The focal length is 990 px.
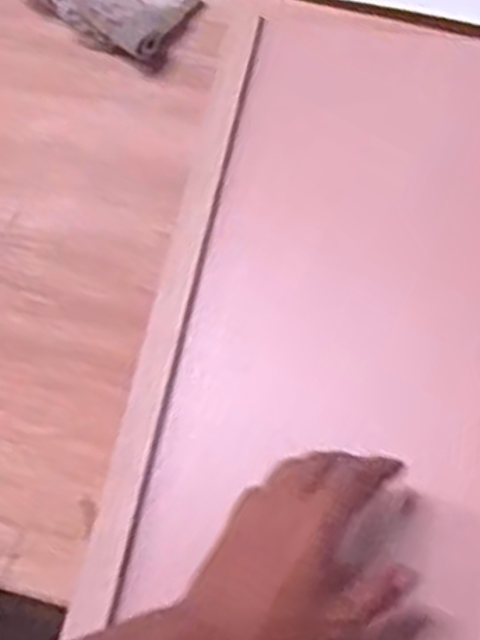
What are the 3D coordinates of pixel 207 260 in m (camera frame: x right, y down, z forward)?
(-0.022, -0.043, 0.709)

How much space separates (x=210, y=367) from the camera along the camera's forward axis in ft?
2.248

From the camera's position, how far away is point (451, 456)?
2.086 feet

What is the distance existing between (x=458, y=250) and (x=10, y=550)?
0.362 m

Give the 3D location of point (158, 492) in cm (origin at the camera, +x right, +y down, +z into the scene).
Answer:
(-5.0, 10.8, 64.4)

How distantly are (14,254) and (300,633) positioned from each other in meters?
0.382

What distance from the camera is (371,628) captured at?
59.4 cm

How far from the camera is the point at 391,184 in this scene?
723mm

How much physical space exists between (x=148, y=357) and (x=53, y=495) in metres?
0.112

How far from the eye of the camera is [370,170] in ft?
2.391

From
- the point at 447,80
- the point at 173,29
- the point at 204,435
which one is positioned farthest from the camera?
the point at 173,29

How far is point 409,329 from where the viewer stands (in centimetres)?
67.8

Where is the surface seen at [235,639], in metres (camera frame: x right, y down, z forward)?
(-0.001, 0.159, 0.512)

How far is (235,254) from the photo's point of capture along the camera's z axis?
711 mm

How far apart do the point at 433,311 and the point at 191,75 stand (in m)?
0.286

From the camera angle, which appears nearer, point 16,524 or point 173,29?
point 16,524

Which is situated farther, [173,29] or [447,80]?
[173,29]

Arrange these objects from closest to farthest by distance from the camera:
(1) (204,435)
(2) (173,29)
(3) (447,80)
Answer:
1. (1) (204,435)
2. (3) (447,80)
3. (2) (173,29)

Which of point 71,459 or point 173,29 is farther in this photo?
point 173,29

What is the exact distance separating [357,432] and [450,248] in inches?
5.85

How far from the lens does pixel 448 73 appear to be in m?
0.752

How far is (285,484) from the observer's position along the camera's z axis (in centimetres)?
57.6

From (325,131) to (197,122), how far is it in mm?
98
